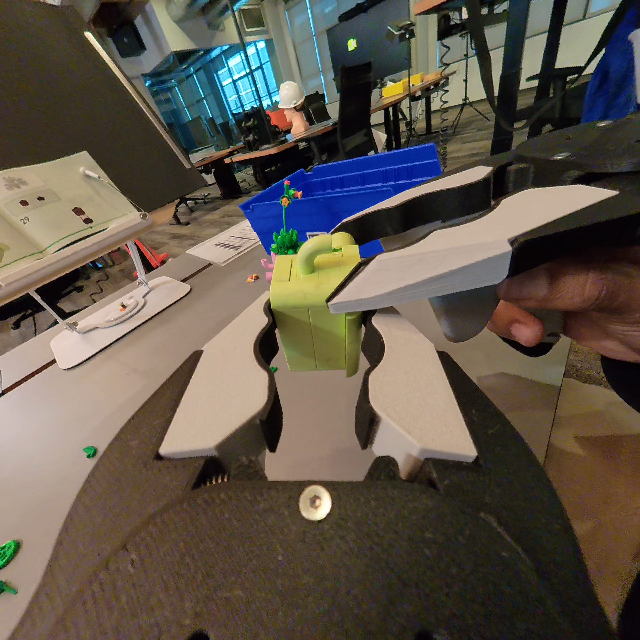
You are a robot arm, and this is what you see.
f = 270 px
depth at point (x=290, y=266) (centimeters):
12.4
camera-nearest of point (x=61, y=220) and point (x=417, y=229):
point (x=417, y=229)
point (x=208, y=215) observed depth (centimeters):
414.6
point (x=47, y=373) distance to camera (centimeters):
40.7
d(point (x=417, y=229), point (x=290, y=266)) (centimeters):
7.7
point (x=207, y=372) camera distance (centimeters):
8.4
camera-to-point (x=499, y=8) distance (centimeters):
175.3
